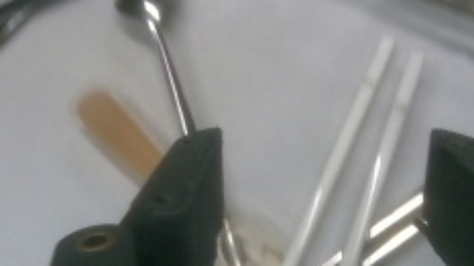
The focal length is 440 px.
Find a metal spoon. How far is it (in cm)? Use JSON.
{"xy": [145, 3], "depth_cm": 24.5}
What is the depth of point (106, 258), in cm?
6.3
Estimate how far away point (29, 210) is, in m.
0.201
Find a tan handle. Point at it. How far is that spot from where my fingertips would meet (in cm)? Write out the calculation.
Where the fingertips would meet: at (319, 156), depth ~ 11.2 cm
Tan handle: at (114, 130), depth ~ 20.2 cm
Ahead = object depth - fingertip depth = 20.2 - 11.2 = 9.0 cm
Right of the fingertips ~ -8.6 cm
Down from the fingertips ~ -0.6 cm
Distance = sqrt(ahead**2 + right**2 + down**2) = sqrt(9.0**2 + (-8.6)**2 + (-0.6)**2) = 12.5 cm
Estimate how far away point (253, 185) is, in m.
0.195
